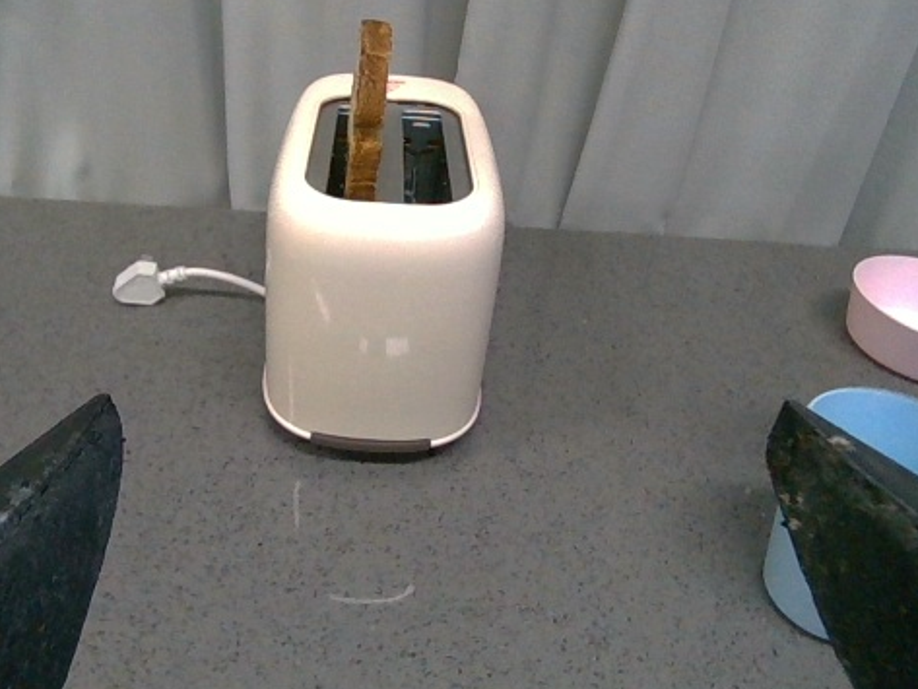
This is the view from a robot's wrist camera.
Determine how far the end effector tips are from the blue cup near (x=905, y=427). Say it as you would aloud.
Forty-one centimetres
